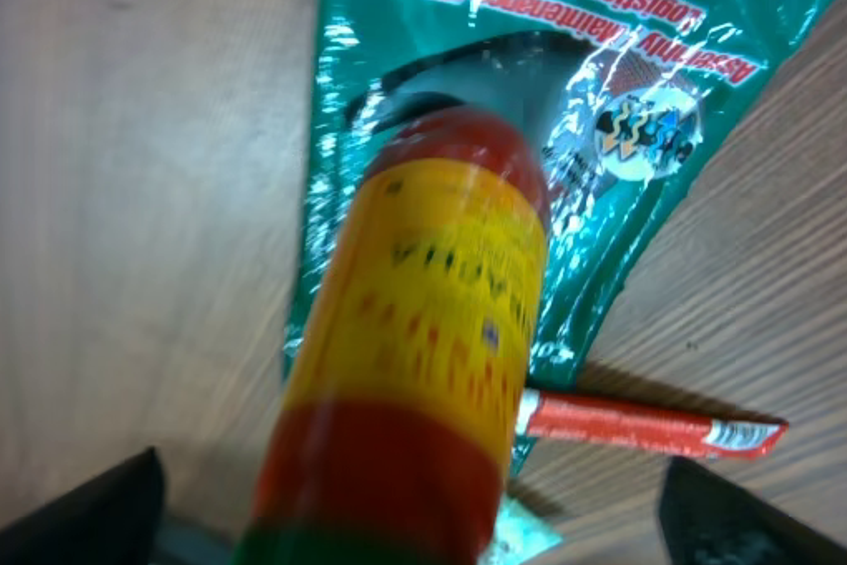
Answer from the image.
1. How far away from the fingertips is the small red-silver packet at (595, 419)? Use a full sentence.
The Euclidean distance from the gripper fingertips to the small red-silver packet is 17.7 cm.
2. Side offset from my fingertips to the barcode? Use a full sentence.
Taken left-right from the claw, the barcode is located 15.1 cm right.
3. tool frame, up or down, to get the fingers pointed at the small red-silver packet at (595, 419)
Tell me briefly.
Shift down.
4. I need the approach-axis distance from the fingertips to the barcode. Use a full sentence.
The forward distance from the fingertips along the gripper's pointing direction to the barcode is 12.7 cm.
